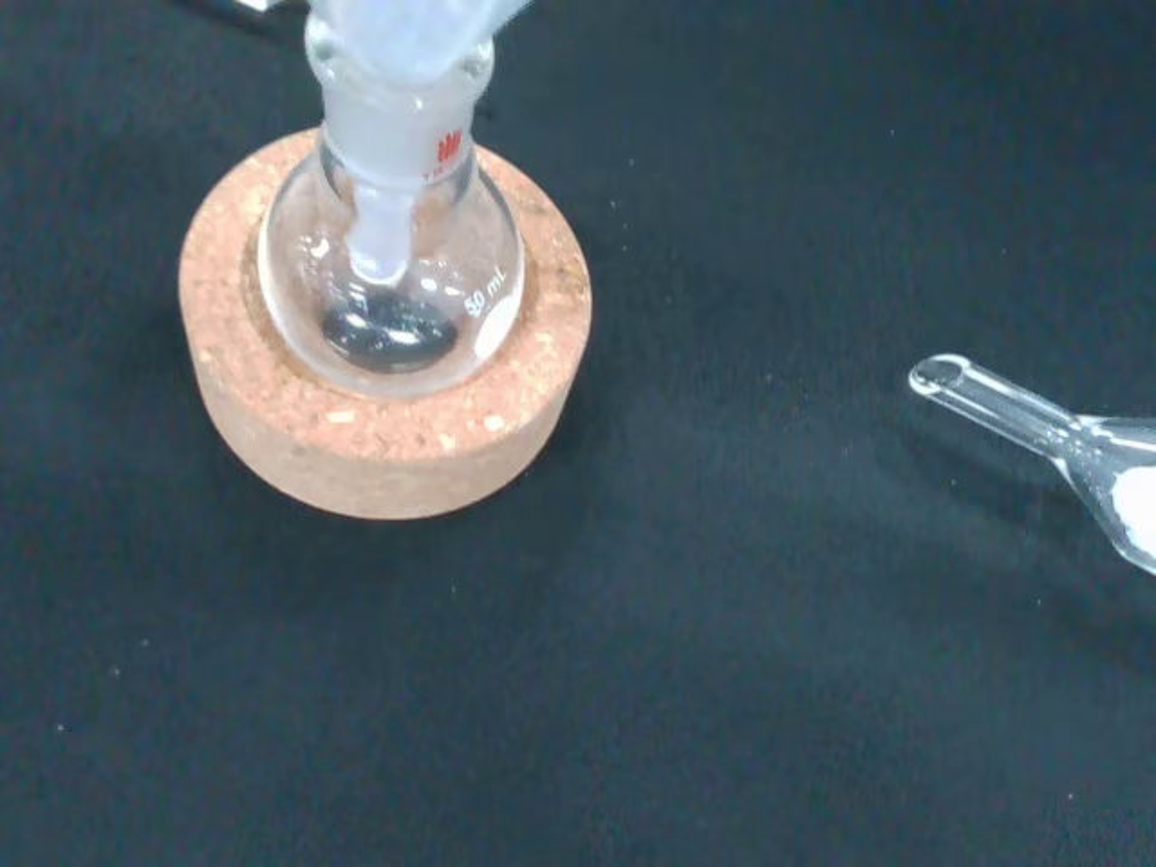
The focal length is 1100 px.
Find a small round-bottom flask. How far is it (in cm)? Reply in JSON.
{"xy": [391, 261], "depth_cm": 19.3}
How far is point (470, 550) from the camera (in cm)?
22.4
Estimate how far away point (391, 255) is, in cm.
19.2
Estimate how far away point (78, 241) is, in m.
0.237
